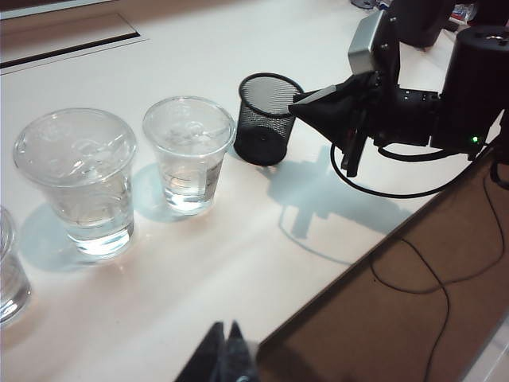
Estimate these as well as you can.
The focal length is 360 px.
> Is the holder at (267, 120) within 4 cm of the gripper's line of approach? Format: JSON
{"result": false}
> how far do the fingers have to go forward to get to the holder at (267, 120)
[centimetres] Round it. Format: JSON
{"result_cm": 39}
